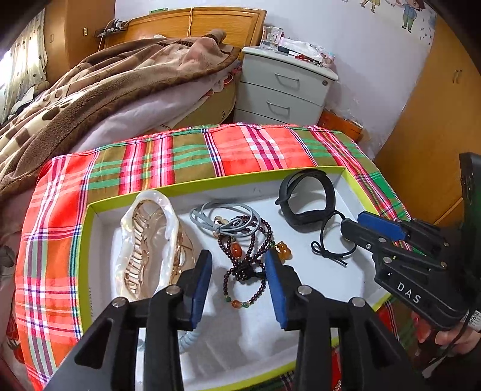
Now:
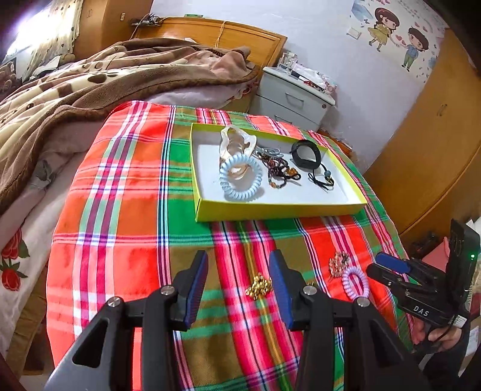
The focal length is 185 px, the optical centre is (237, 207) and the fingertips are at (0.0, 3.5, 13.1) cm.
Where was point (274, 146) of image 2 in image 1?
[247, 193]
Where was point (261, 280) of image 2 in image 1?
out of view
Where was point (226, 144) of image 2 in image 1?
[129, 249]
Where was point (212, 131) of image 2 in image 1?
[123, 206]
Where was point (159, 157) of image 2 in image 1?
[67, 268]
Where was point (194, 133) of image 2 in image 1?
[99, 214]
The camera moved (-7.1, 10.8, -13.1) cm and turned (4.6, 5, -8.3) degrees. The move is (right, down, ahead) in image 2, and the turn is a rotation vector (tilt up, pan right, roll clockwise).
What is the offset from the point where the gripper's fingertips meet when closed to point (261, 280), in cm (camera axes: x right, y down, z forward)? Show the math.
Same point in image 1: out of view, so can't triangulate
Estimated depth ~ 16.5 cm
Right of the camera ~ 2.3 cm
Down from the camera ~ 6.9 cm
From the fingertips = (right, down, depth) - fingertips = (2.3, 6.9, 16.5) - (0.0, 3.5, 13.1) = (2.3, 3.4, 3.4) cm
Between the fingers? no
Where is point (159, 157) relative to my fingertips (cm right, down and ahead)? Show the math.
Same point in image 1: (67, 268)
Lens distortion: too large to triangulate
Estimated depth ~ 22.1 cm
Right of the camera ~ -10.3 cm
Down from the camera ~ -6.5 cm
From the fingertips = (right, down, depth) - fingertips = (-10.3, -6.5, 22.1) - (0.0, 3.5, 13.1) = (-10.3, -10.0, 9.0) cm
Between the fingers? no
